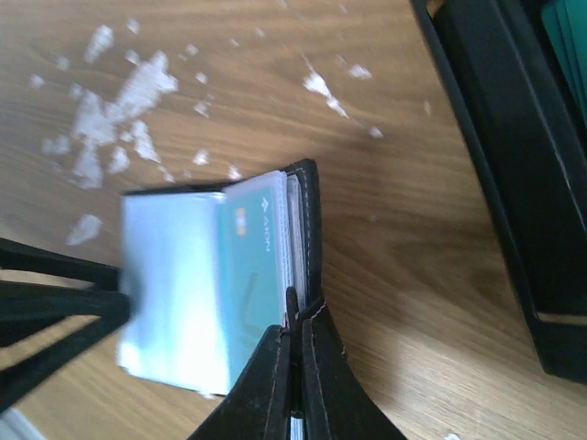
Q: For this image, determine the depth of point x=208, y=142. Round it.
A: 18cm
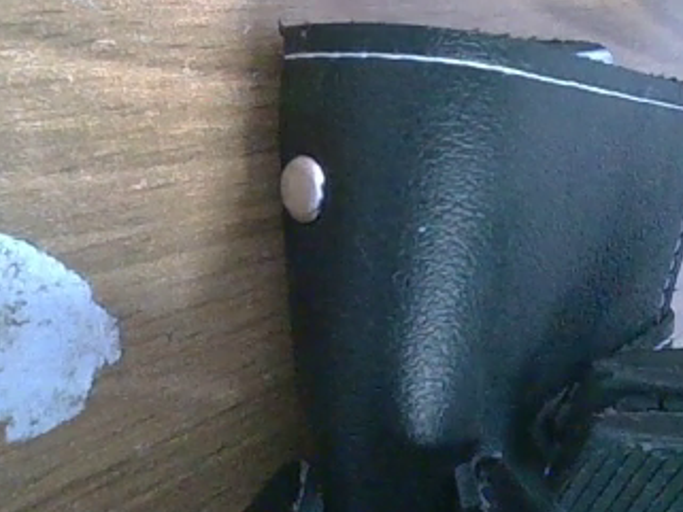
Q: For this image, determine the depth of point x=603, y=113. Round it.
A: 10cm
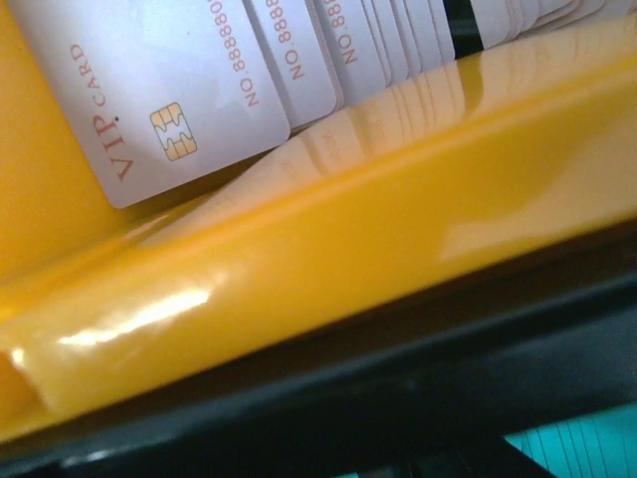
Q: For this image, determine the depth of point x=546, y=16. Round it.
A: 8cm
